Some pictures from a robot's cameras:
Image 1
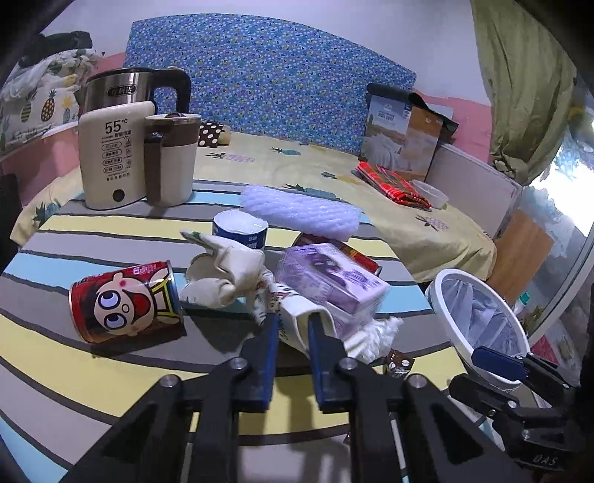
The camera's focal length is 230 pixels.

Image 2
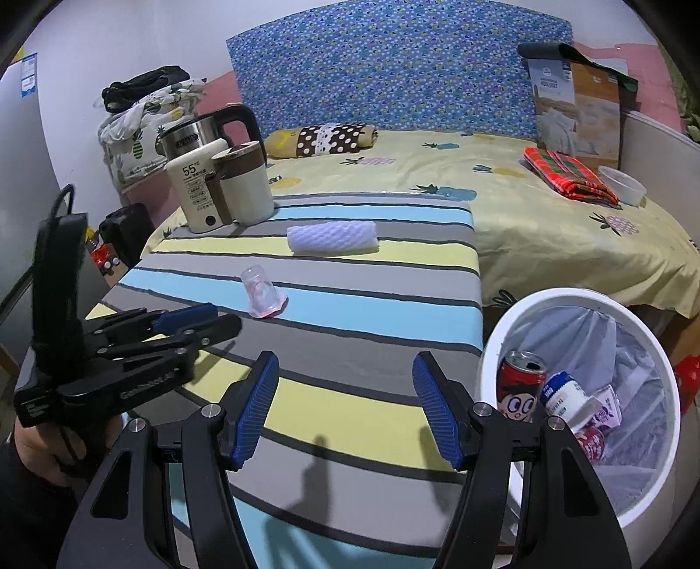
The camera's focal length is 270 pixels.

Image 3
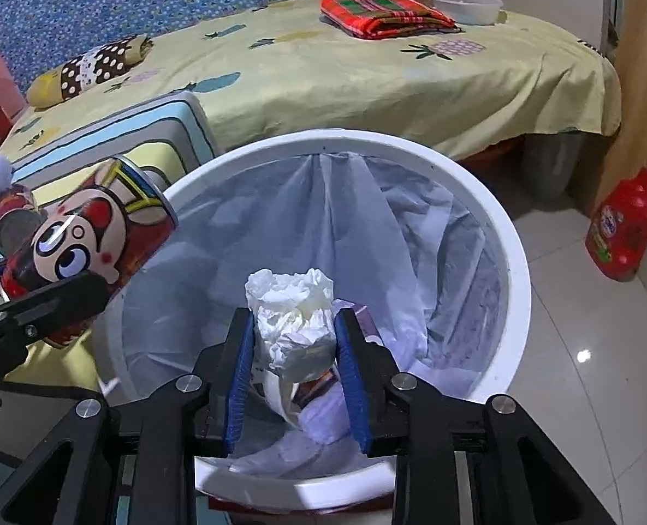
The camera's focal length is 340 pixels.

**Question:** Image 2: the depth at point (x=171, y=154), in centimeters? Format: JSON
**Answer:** {"value_cm": 37.7}

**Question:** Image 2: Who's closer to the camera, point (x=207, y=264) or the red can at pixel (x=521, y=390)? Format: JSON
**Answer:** {"value": "red can at pixel (x=521, y=390)"}

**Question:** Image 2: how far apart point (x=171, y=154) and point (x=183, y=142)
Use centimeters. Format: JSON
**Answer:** {"value_cm": 3.7}

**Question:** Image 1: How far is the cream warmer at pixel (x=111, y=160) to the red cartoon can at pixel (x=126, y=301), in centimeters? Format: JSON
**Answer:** {"value_cm": 25.2}

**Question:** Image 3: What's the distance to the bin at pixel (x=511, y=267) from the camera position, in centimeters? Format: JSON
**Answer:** {"value_cm": 14.8}

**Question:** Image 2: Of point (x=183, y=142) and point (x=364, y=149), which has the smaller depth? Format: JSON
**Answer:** {"value": "point (x=183, y=142)"}

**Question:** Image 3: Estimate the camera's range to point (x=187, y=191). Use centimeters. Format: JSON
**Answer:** {"value_cm": 22.8}

